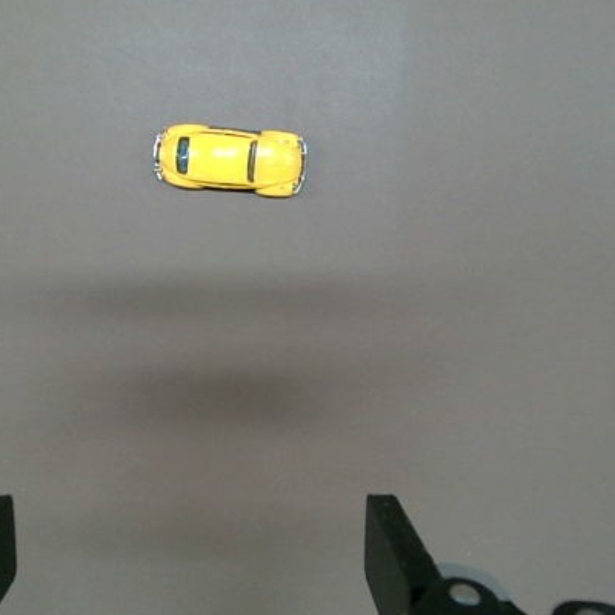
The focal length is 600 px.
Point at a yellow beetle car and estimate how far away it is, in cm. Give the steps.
Pixel: (196, 156)
Edges: (154, 151), (304, 167)
Apparent size = √((304 − 154)² + (167 − 151)²) = 151 px
True size ≈ 11.1 cm
Distance from the camera = focal length × true size / apparent size = 600 × 11.1 / 151 = 44.1 cm
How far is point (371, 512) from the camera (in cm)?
14.4
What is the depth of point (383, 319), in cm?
47.9
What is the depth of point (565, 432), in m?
0.50
